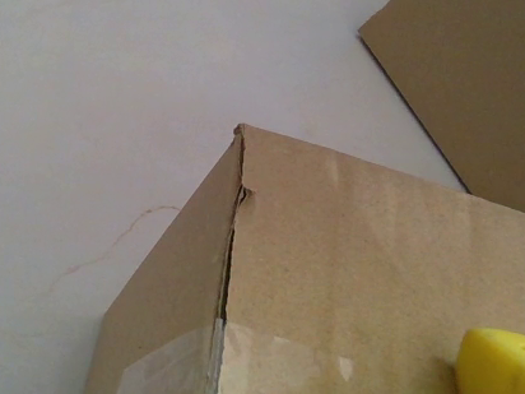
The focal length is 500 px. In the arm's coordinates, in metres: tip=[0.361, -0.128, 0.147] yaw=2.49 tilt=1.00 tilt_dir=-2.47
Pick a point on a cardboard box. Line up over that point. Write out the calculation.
Cardboard box: at (495, 40)
Spot straight below the gripper: (216, 359)
Gap right in the picture ≈ 0.209 m
Gap up in the picture ≈ 0.203 m
Picture right, in the arm's axes = (cos(yaw), sin(yaw)) = (cos(2.49), sin(2.49)) = (-0.795, 0.606)
Picture up, in the arm's axes = (-sin(yaw), cos(yaw)) = (-0.606, -0.795)
Move = gap right * picture right + gap up * picture up = 0.209 * (-0.795, 0.606) + 0.203 * (-0.606, -0.795) = (-0.289, -0.035) m
New position = tip + move = (0.361, -0.128) + (-0.289, -0.035) = (0.072, -0.163) m
Distance to move = sqrt((-0.289)^2 + (-0.035)^2) = 0.291 m
Lined up before the move (within 0.02 m)? 0.291 >= 0.02, so no
